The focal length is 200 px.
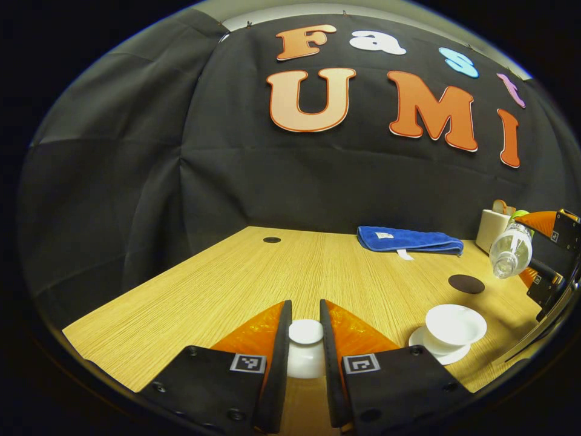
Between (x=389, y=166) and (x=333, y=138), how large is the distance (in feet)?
0.717

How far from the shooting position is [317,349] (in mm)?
85

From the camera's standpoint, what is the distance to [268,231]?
27.94 inches

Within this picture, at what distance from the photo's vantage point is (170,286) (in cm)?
27.4

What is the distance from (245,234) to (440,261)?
633 millimetres

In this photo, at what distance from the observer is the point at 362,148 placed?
578mm

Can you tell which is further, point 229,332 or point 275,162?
point 275,162

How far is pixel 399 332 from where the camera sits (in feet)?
0.615

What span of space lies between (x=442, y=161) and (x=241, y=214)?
30.50 inches

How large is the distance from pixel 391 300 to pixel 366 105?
0.655 meters

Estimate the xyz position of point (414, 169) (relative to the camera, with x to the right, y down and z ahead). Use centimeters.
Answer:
(41.8, -19.3, 54.4)

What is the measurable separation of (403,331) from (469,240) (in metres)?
0.716

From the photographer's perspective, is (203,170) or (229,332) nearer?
(229,332)

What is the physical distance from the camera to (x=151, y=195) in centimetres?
51.2

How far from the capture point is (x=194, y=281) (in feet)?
1.004

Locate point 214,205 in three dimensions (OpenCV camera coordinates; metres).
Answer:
(-0.289, -0.054, 0.695)

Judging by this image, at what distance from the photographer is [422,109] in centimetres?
44.8

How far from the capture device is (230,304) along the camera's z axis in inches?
10.13

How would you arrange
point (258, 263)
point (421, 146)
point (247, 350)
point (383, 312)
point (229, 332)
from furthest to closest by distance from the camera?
point (421, 146) → point (258, 263) → point (383, 312) → point (229, 332) → point (247, 350)

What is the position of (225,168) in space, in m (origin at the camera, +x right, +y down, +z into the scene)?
(-0.241, -0.208, 0.664)

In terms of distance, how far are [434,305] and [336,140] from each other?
0.599 meters

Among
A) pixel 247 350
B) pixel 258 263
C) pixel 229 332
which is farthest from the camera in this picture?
pixel 258 263
